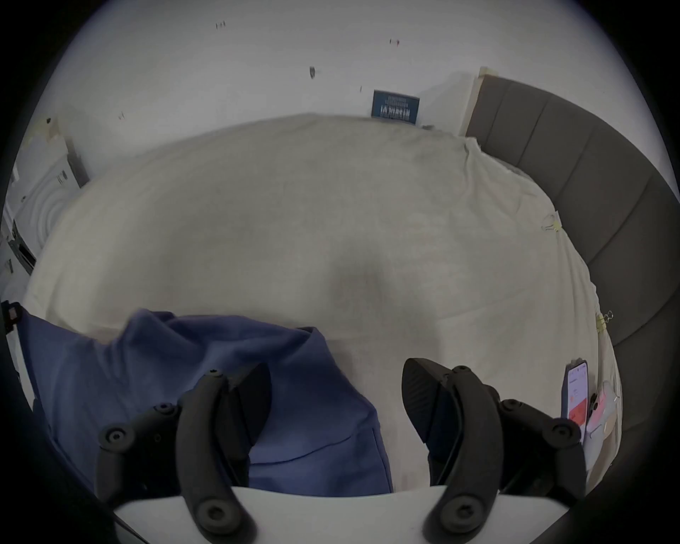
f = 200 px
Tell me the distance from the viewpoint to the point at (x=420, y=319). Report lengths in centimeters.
Approx. 15.0 cm.

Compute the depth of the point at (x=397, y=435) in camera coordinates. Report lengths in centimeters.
Approx. 10.3 cm.

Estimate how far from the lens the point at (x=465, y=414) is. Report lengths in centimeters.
Approx. 4.9 cm.

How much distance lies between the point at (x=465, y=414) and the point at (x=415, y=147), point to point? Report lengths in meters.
Approx. 0.476 m.

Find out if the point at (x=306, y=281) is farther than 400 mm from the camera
No.

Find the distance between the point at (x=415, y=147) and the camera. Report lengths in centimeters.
Approx. 37.3 cm.

